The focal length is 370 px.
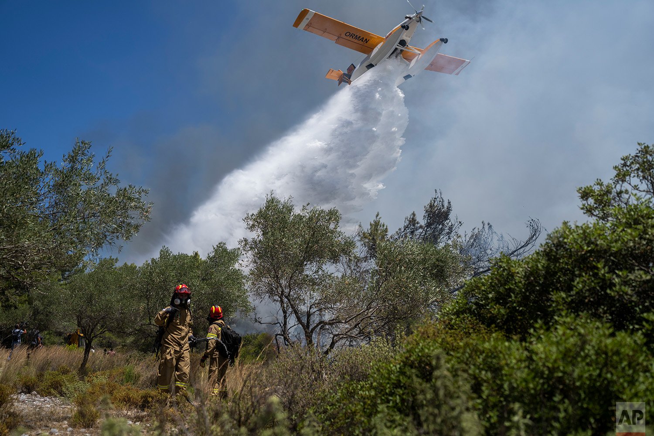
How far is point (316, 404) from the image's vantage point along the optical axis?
460cm

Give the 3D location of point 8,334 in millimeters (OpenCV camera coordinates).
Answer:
(-21053, 7709, 24609)

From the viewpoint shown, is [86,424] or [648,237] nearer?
[648,237]

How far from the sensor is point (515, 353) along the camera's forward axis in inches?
115

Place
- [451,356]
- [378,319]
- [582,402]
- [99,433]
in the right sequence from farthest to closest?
[378,319] > [99,433] > [451,356] > [582,402]

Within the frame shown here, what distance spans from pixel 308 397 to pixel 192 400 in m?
1.52

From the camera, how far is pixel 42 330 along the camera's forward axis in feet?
87.5

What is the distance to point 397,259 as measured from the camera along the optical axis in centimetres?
1298

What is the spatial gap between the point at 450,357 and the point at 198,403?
10.5 ft

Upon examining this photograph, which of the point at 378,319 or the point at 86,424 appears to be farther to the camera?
the point at 378,319

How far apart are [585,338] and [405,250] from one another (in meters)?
10.7

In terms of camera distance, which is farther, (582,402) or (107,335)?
(107,335)

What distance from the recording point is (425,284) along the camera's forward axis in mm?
13375

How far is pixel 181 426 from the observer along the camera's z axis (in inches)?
145

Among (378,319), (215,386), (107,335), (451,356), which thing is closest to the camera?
(451,356)

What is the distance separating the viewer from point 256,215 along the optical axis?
13.2 metres

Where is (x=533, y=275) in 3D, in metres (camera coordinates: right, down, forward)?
(2.38, 0.66, 4.29)

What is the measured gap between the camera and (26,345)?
12.6 metres

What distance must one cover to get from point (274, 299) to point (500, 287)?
10.4 metres

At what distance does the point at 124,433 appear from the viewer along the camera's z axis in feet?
9.64

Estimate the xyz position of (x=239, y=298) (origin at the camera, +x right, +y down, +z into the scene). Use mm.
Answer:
(-3982, 3646, 16875)

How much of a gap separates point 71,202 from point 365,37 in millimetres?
22333

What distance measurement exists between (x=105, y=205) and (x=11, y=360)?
13.8 ft
